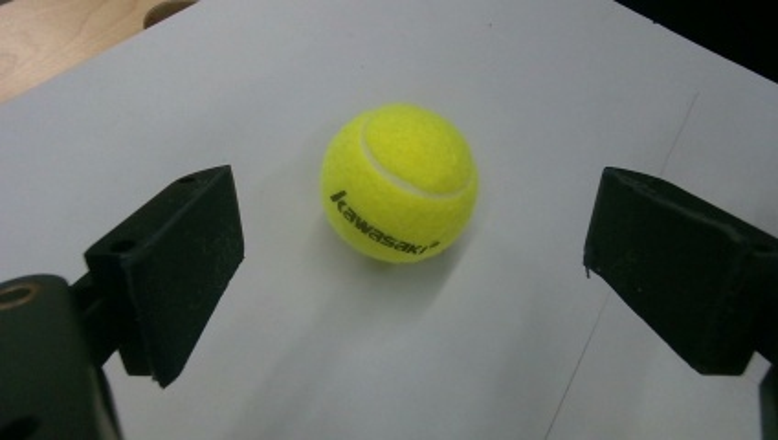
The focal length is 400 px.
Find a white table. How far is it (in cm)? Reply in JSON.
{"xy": [567, 83], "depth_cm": 27.1}
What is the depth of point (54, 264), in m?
0.16
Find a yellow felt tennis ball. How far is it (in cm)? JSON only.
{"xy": [399, 184], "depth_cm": 13.9}
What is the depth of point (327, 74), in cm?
24.1
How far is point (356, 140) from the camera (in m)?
0.15
